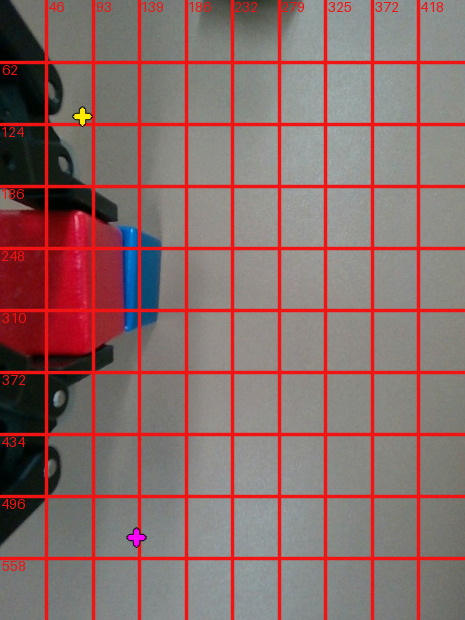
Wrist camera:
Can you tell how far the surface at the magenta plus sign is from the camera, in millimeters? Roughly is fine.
about 235 millimeters
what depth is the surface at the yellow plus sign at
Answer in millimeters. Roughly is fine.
about 224 millimeters
